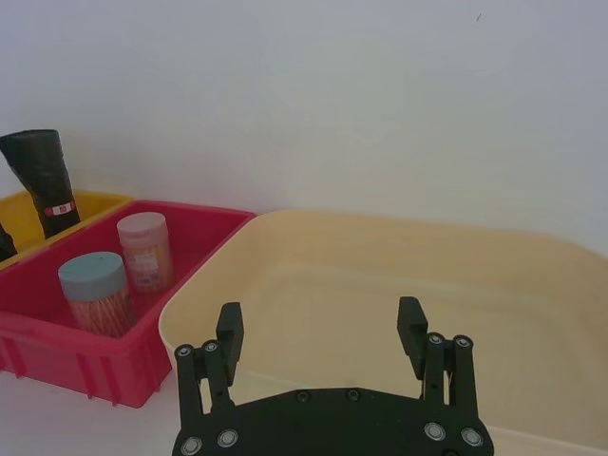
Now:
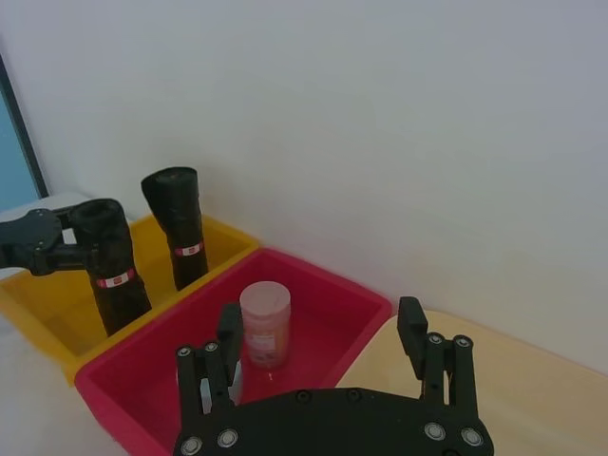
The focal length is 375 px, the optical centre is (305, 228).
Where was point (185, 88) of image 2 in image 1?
[32, 60]
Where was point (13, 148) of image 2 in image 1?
out of view
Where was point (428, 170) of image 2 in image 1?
[259, 91]
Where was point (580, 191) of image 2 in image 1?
[358, 82]
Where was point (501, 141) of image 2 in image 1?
[302, 56]
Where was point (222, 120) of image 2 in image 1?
[76, 85]
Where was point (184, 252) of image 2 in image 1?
[55, 211]
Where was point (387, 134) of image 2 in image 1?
[222, 68]
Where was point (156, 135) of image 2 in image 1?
[5, 115]
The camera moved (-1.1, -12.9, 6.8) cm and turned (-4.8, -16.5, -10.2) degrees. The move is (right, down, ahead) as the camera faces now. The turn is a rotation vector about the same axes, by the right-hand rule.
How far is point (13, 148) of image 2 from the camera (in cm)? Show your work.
Same point in image 1: out of view, so can't triangulate
Depth ≈ 78.5 cm
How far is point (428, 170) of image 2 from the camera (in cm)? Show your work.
Same point in image 1: (259, 91)
Lens distortion: small
Without the rotation = (259, 91) rotated by (4.8, 16.5, 10.2) degrees = (397, 55)
Shift in y = 55 - 170 = -115 px
Pixels from centre = 55 - 228 = -173 px
Depth = (focal length * move down - pixels from centre * move ahead) / shift = (375 * (-12.9) - (-173) * 6.8) / (-115) = (-4837.5 - (-1176.4)) / (-115) = -3661.1 / (-115) = 31.8 cm
